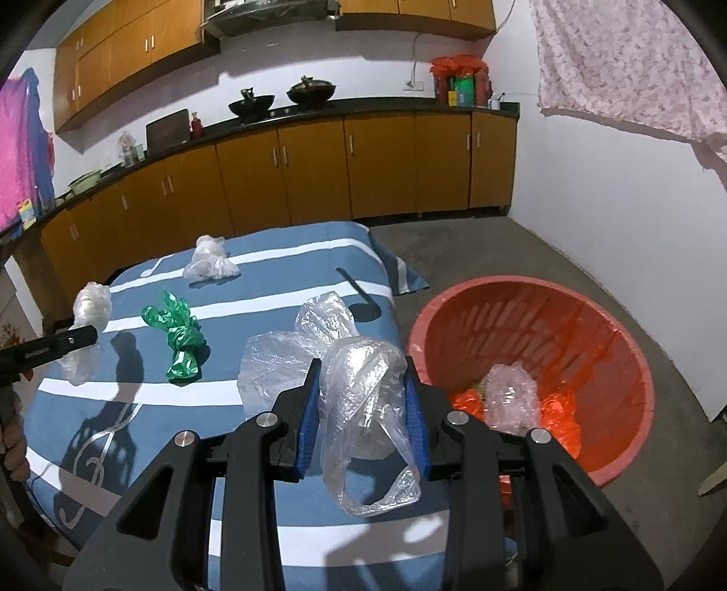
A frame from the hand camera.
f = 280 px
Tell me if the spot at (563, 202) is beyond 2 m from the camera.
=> no
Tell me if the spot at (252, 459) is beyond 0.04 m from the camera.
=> yes
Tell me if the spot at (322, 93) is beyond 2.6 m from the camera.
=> no
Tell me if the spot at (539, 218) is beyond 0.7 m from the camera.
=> yes
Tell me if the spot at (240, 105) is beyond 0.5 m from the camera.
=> yes
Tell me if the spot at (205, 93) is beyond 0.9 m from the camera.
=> yes
